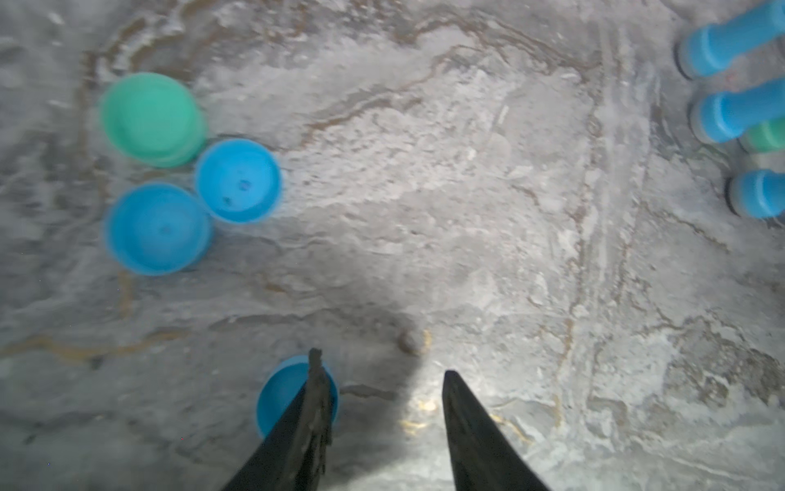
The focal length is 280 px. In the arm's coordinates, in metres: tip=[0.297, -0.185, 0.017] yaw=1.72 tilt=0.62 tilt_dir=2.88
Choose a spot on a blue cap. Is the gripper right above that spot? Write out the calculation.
Blue cap: at (281, 396)
Going straight down, the gripper lands at: (379, 375)
Gap right in the picture ≈ -0.035 m
Gap up in the picture ≈ -0.003 m
Picture right, in the arm's axes = (cos(yaw), sin(yaw)) = (cos(1.72), sin(1.72)) = (-0.149, 0.989)
Picture up, in the arm's axes = (-sin(yaw), cos(yaw)) = (-0.989, -0.149)
Move = gap right × picture right + gap up × picture up = -0.035 × (-0.149, 0.989) + (-0.003) × (-0.989, -0.149) = (0.008, -0.034) m
New position = tip + move = (0.297, -0.185) + (0.008, -0.034) = (0.305, -0.219) m
Length of the move = √(0.008² + (-0.034)²) = 0.035 m
Lined up (within 0.02 m)? 0.035 ≥ 0.02, so no
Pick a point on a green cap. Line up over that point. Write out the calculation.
Green cap: at (152, 119)
Going straight down, the gripper lands at: (379, 375)
Gap right in the picture ≈ -0.075 m
Gap up in the picture ≈ 0.083 m
Picture right, in the arm's axes = (cos(yaw), sin(yaw)) = (cos(1.72), sin(1.72)) = (-0.149, 0.989)
Picture up, in the arm's axes = (-sin(yaw), cos(yaw)) = (-0.989, -0.149)
Move = gap right × picture right + gap up × picture up = -0.075 × (-0.149, 0.989) + 0.083 × (-0.989, -0.149) = (-0.071, -0.087) m
New position = tip + move = (0.297, -0.185) + (-0.071, -0.087) = (0.226, -0.272) m
Length of the move = √((-0.071)² + (-0.087)²) = 0.112 m
Lined up already (within 0.02 m)? 0.112 ≥ 0.02, so no
